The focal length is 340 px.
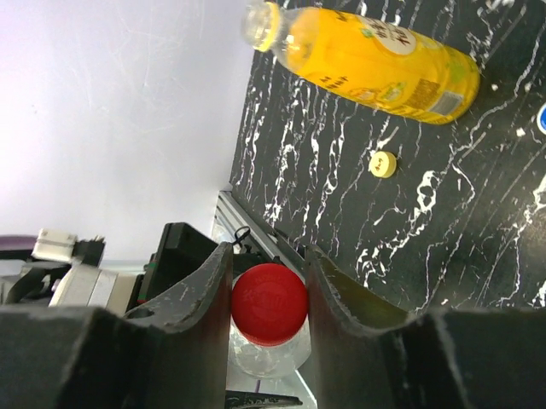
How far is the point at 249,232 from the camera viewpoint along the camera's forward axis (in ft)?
2.31

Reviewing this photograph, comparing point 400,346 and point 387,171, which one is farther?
point 387,171

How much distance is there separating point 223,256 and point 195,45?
0.72 metres

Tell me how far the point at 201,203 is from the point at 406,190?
0.62 metres

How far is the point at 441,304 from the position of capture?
0.33 m

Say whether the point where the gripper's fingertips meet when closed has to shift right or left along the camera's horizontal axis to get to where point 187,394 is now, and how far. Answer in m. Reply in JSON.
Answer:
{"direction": "left", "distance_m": 0.017}

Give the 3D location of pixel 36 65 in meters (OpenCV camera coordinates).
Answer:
(-0.454, -0.271, 0.624)

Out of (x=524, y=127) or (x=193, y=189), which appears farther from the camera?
(x=193, y=189)

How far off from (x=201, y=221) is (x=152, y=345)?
2.908ft

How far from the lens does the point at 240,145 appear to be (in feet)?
2.59

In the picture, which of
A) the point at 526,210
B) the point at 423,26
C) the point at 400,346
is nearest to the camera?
the point at 400,346

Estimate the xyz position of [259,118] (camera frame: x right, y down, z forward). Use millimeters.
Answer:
(-35, -187, 700)

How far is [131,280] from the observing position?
10.48 inches

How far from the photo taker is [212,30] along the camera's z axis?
721mm

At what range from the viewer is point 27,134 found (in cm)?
66.6

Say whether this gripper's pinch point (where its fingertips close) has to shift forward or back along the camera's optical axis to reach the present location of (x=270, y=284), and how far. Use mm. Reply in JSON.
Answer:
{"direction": "back", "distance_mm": 24}

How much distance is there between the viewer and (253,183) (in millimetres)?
714

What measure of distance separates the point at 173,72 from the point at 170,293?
738 millimetres

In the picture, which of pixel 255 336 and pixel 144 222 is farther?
pixel 144 222

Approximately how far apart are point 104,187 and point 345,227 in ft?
1.94

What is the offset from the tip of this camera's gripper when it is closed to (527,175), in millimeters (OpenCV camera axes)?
(204, -46, 116)

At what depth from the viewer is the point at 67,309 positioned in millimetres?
35

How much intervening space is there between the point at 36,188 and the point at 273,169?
521 mm

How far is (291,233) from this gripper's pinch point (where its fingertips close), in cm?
42.9

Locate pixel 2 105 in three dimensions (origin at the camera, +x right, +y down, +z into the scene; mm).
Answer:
(-521, -197, 630)

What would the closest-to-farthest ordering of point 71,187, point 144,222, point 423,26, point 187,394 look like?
point 187,394
point 423,26
point 71,187
point 144,222

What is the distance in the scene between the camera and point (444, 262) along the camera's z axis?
325 millimetres
